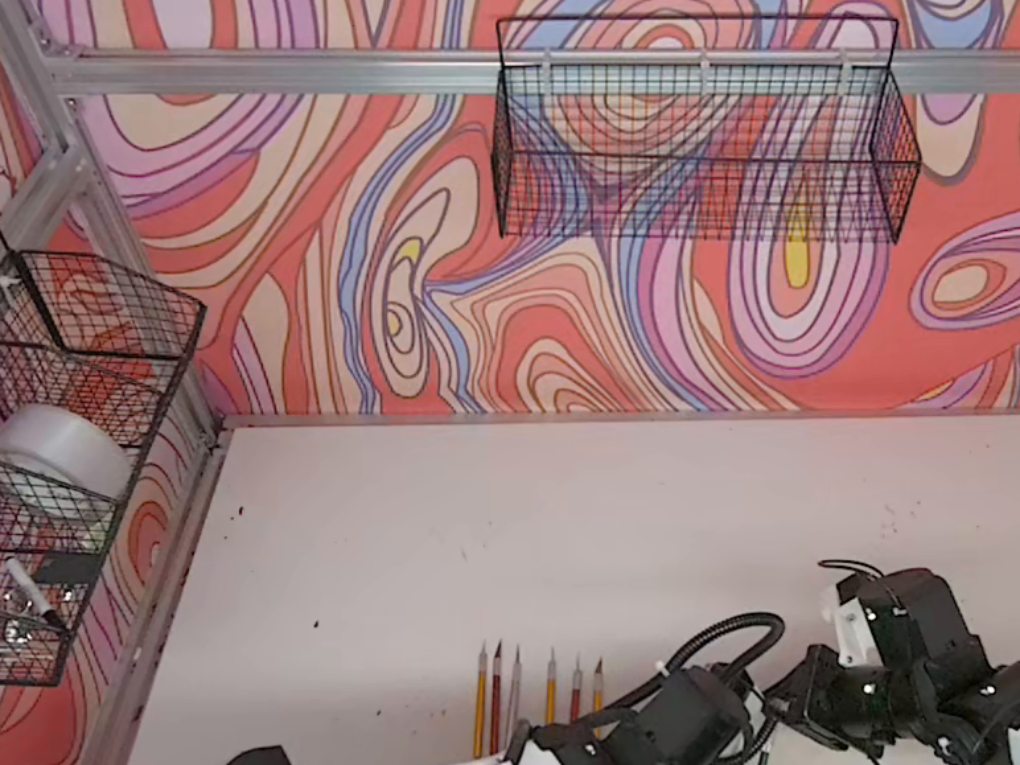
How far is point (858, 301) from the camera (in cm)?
114.8
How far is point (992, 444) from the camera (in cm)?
121.1
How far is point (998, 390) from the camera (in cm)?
125.8
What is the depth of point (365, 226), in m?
1.06
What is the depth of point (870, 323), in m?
1.17
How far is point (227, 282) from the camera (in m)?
1.11
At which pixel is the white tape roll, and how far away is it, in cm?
(53, 453), 75.7 cm
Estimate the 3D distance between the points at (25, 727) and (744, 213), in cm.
88.2
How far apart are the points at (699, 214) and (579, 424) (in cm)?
32.0
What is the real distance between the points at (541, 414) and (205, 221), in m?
0.45
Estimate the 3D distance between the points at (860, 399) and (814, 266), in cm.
21.9
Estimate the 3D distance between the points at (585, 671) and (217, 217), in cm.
62.8
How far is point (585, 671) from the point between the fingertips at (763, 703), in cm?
20.6
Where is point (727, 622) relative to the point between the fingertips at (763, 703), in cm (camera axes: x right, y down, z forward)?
-5.3, -9.5, -20.0
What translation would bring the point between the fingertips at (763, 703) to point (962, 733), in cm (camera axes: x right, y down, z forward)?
9.9, -2.5, -23.0
